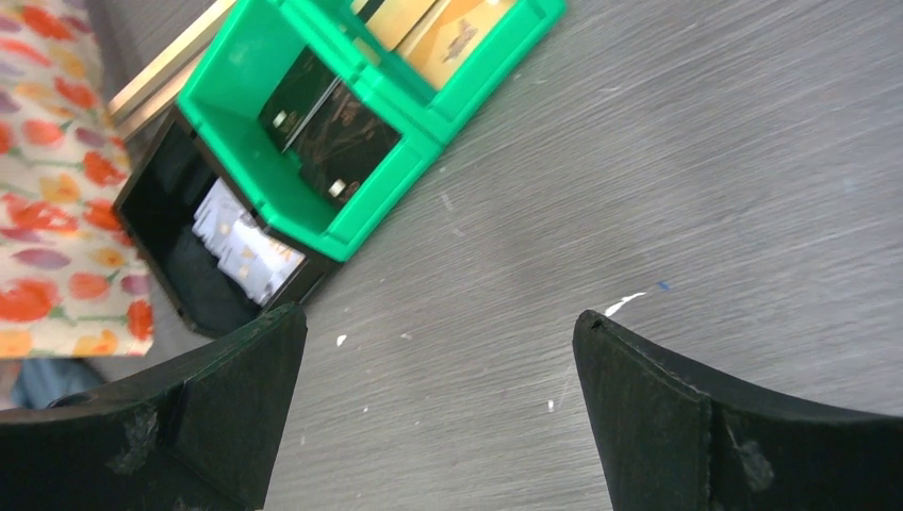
Q1. Is the green bins at [321, 139] past the 50 cm mark from the gripper's fingertips when measured in a straight line? Answer yes or no.
A1. No.

Q2. Would the black bin at [176, 240] have to move left to line up with the gripper? Answer yes or no.
A2. No.

Q3. To land on the green bins at [321, 139], should the black bin at [176, 240] move up or down on screen?
A3. Up.

